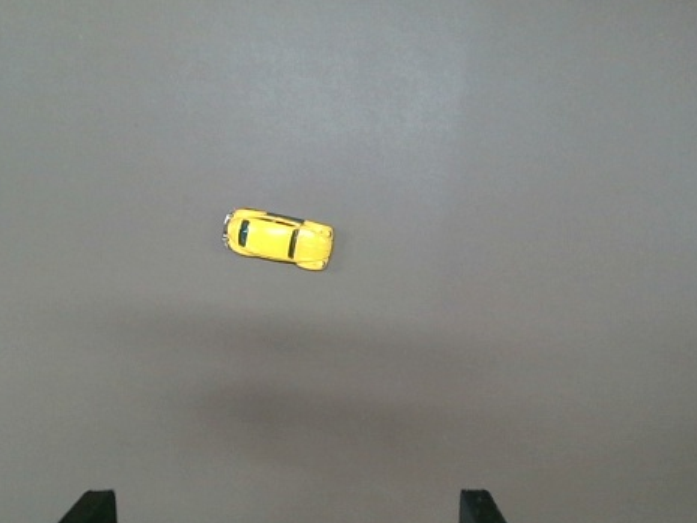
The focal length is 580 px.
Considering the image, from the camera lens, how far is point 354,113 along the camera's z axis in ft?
1.90

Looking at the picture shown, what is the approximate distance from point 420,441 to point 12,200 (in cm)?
49.6

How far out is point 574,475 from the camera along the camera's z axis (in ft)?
2.08

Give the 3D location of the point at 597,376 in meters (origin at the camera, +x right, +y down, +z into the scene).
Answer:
(0.264, 0.123, 0.621)

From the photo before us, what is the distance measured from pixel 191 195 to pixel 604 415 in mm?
496

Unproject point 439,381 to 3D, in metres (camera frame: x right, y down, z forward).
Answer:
(0.097, 0.128, 0.618)

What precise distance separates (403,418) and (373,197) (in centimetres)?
23.9

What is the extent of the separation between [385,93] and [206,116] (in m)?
0.18

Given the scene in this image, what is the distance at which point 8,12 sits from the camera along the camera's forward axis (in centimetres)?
55.7

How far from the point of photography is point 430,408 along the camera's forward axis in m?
0.62

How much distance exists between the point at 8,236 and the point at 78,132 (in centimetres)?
13.2

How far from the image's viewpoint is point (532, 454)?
631 millimetres

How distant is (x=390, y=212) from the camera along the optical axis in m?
0.59

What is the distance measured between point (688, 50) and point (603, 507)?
0.48 meters

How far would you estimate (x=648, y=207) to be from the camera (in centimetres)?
59.8

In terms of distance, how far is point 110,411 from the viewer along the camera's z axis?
61.4cm

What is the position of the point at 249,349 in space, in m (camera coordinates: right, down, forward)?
(-0.105, 0.094, 0.609)

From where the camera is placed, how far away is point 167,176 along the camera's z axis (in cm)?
58.2

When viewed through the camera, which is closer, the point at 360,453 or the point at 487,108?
the point at 487,108

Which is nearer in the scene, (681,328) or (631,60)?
(631,60)
